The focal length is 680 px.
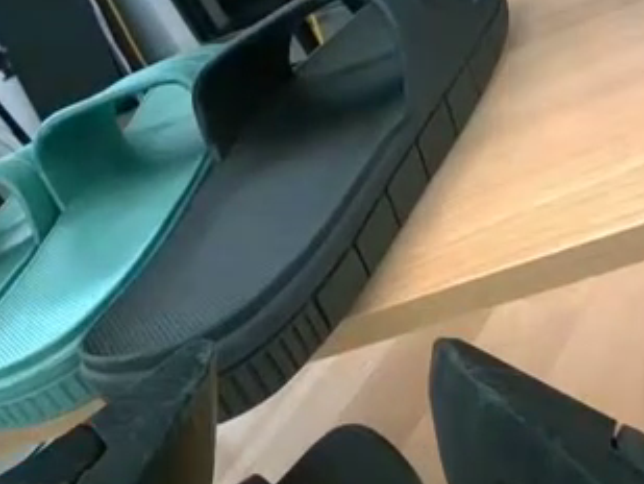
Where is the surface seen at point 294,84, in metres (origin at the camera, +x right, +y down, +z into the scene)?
(-0.012, -0.067, 0.290)

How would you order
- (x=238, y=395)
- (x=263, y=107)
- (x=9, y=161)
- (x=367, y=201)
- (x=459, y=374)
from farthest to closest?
(x=9, y=161)
(x=263, y=107)
(x=367, y=201)
(x=238, y=395)
(x=459, y=374)

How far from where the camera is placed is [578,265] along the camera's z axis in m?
0.180

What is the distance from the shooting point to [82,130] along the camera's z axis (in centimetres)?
31.9

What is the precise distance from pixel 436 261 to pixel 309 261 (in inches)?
1.58

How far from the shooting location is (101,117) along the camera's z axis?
1.045ft

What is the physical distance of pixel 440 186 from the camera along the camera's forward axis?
9.10 inches

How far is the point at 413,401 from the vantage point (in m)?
0.372

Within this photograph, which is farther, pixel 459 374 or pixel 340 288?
pixel 340 288

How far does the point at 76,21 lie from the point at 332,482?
4902 mm

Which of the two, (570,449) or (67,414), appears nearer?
(570,449)

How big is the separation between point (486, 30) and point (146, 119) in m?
0.165

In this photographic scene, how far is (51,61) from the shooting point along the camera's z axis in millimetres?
4634

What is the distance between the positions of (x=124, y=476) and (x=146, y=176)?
0.832 feet

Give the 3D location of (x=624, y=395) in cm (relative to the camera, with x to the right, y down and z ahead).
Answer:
(13.4, 6.9, 31.5)

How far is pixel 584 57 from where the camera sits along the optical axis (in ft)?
0.840

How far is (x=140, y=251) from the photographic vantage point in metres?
0.238

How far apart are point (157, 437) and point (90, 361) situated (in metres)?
0.125

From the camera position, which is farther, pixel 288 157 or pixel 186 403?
pixel 288 157

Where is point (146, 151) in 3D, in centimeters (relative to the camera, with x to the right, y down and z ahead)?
(-8.6, -4.4, 32.4)

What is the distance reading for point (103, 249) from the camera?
261 mm

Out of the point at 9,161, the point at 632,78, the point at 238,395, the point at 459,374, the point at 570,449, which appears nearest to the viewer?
the point at 570,449

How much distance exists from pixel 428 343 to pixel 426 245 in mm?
206
